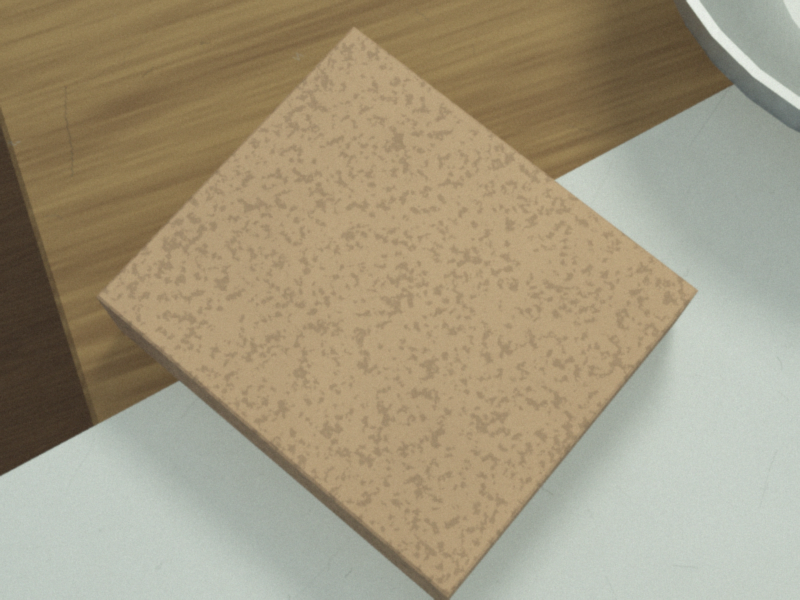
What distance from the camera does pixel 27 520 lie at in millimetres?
397

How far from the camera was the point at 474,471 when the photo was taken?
0.36 metres

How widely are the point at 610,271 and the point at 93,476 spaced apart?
0.16 meters

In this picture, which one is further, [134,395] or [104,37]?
[104,37]

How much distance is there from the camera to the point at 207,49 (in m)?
0.44

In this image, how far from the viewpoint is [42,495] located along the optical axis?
399 millimetres

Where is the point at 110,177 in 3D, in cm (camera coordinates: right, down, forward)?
(-9.2, -3.9, 42.9)

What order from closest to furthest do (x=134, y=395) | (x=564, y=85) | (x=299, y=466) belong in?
(x=299, y=466) → (x=134, y=395) → (x=564, y=85)

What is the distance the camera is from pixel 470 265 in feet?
1.25

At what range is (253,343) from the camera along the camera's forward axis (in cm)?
37.6

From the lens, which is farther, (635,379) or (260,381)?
(635,379)

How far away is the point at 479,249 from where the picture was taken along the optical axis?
15.11 inches

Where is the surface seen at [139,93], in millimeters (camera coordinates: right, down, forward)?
(-84, -67, 438)

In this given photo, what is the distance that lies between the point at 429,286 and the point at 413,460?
5.0cm

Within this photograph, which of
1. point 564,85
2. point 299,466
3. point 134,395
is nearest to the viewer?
point 299,466

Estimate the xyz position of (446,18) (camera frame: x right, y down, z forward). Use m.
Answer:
(0.015, -0.093, 0.446)

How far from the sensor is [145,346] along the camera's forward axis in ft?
1.30

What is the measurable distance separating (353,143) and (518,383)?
0.280ft

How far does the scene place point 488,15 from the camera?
1.463 feet

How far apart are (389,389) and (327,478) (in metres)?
0.03

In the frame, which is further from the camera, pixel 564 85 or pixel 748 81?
pixel 564 85

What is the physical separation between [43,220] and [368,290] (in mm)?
115
